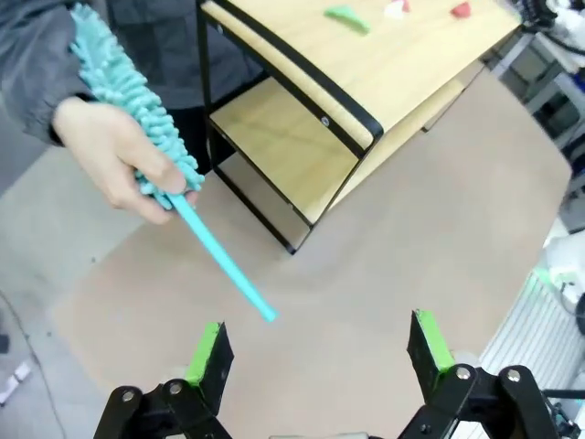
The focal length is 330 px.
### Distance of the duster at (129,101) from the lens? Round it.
26 centimetres

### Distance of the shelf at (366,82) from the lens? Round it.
24 centimetres

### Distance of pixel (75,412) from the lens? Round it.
107 centimetres

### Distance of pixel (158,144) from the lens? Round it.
27 centimetres

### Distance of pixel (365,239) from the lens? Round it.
57 centimetres

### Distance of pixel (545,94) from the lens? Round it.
136 centimetres

